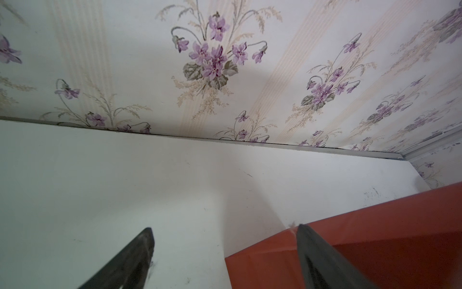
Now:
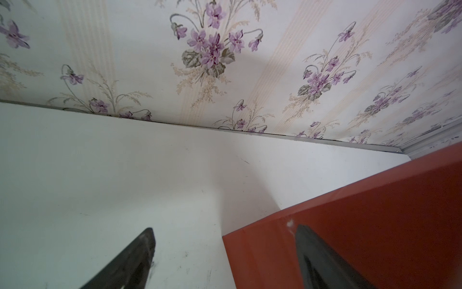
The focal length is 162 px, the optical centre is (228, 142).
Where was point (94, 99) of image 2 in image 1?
[90, 113]
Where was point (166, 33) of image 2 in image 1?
[167, 46]
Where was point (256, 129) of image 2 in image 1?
[258, 139]
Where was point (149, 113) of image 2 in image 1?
[148, 125]
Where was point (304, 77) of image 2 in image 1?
[308, 88]
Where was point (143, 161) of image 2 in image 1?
[142, 178]
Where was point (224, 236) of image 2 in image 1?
[226, 258]
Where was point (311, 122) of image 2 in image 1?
[314, 131]
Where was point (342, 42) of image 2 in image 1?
[347, 53]
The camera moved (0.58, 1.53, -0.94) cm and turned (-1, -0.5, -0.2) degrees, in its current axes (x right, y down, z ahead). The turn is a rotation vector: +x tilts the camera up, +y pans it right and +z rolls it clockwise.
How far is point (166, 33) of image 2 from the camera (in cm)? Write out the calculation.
Match in image 1: (167, 46)
Lens distortion: small, but non-square pixels can throw off triangulation
Estimated depth ≈ 18.4 cm
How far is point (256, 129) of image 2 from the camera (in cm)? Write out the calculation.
Match in image 1: (258, 139)
Lens distortion: small
With the camera's turn undone = (258, 139) rotated by (1, 0.5, 0.2) degrees = (259, 136)
Disparity in y = 136 − 129 = 7 px, too small to triangulate
Estimated depth ≈ 36.3 cm
